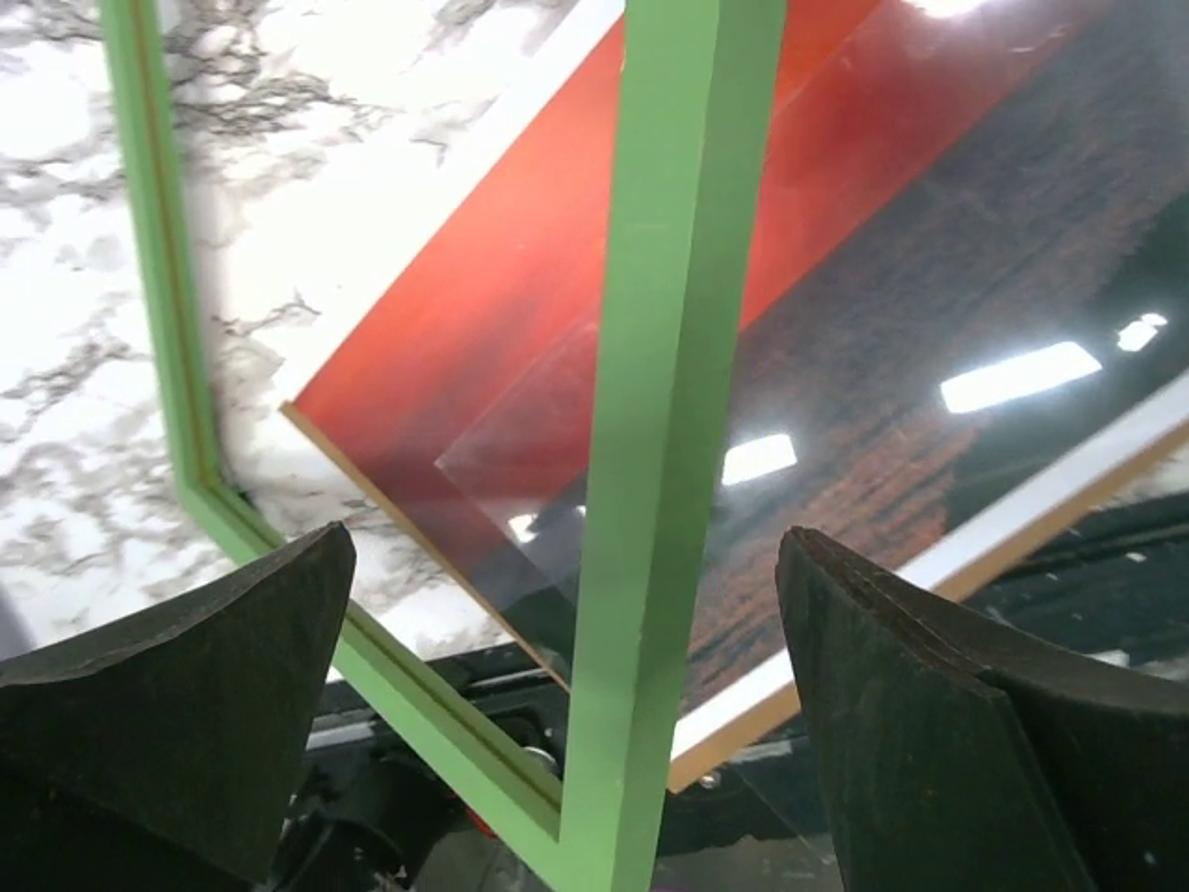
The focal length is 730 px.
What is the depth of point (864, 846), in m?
0.102
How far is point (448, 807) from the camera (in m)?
0.440
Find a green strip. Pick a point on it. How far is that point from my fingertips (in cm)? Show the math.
Where the fingertips would meet: at (568, 546), depth ≈ 14.9 cm
Green strip: at (699, 73), depth ≈ 12.2 cm
Ahead = object depth - fingertip depth = 12.2 - 14.9 = -2.7 cm
Right of the fingertips ≈ 2.3 cm
Down from the fingertips ≈ -8.3 cm
Distance = √(ahead² + right² + down²) = √((-2.7)² + 2.3² + (-8.3)²) = 9.0 cm
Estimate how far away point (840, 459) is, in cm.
33.4
